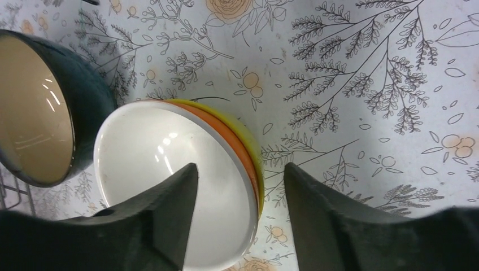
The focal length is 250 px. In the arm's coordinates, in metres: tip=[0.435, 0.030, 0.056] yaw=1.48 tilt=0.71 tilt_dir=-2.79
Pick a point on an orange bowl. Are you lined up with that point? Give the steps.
Orange bowl: at (217, 124)
Where the gripper would land, going straight down: (263, 146)
Gap right in the picture ≈ -0.005 m
Gap up in the picture ≈ 0.031 m
Picture right, in the arm's axes = (cos(yaw), sin(yaw)) = (cos(1.48), sin(1.48)) = (0.091, 0.996)
Picture up, in the arm's axes = (-sin(yaw), cos(yaw)) = (-0.996, 0.091)
Move = gap right · picture right + gap up · picture up = -0.005 · (0.091, 0.996) + 0.031 · (-0.996, 0.091) = (-0.031, -0.002) m
Target = tip + move = (0.435, 0.030) + (-0.031, -0.002) = (0.404, 0.028) m
Distance to move = √((-0.031)² + (-0.002)²) = 0.031 m
Lined up (within 0.02 m)? 0.031 ≥ 0.02, so no
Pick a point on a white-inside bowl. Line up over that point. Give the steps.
White-inside bowl: at (153, 138)
Where the gripper would land, going straight down: (263, 146)
Gap right in the picture ≈ -0.072 m
Gap up in the picture ≈ 0.010 m
Picture right, in the arm's axes = (cos(yaw), sin(yaw)) = (cos(1.48), sin(1.48)) = (0.091, 0.996)
Picture up, in the arm's axes = (-sin(yaw), cos(yaw)) = (-0.996, 0.091)
Move = gap right · picture right + gap up · picture up = -0.072 · (0.091, 0.996) + 0.010 · (-0.996, 0.091) = (-0.017, -0.071) m
Target = tip + move = (0.435, 0.030) + (-0.017, -0.071) = (0.418, -0.041) m
Distance to move = √((-0.017)² + (-0.071)²) = 0.073 m
Lined up to begin with (within 0.02 m)? 0.073 ≥ 0.02, so no
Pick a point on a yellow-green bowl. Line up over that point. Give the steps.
Yellow-green bowl: at (238, 132)
Where the gripper would land, going straight down: (263, 146)
Gap right in the picture ≈ 0.002 m
Gap up in the picture ≈ 0.024 m
Picture right, in the arm's axes = (cos(yaw), sin(yaw)) = (cos(1.48), sin(1.48)) = (0.091, 0.996)
Picture up, in the arm's axes = (-sin(yaw), cos(yaw)) = (-0.996, 0.091)
Move = gap right · picture right + gap up · picture up = 0.002 · (0.091, 0.996) + 0.024 · (-0.996, 0.091) = (-0.024, 0.004) m
Target = tip + move = (0.435, 0.030) + (-0.024, 0.004) = (0.411, 0.034) m
Distance to move = √((-0.024)² + 0.004²) = 0.024 m
Lined up to begin with (within 0.02 m)? 0.024 ≥ 0.02, so no
